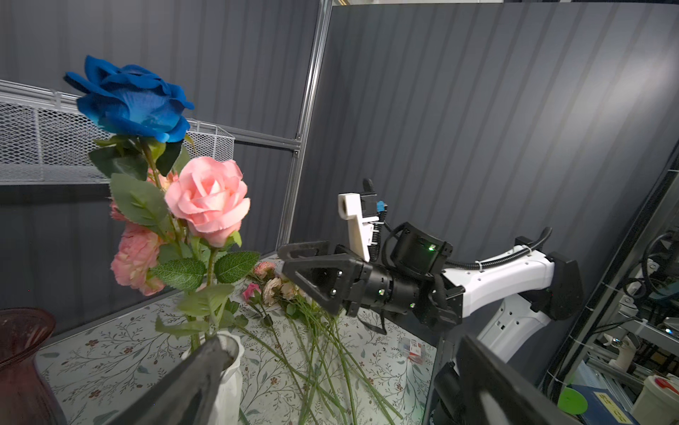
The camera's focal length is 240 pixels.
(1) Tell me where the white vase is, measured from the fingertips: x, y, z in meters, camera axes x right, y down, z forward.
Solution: [-0.141, 0.172, 0.205]
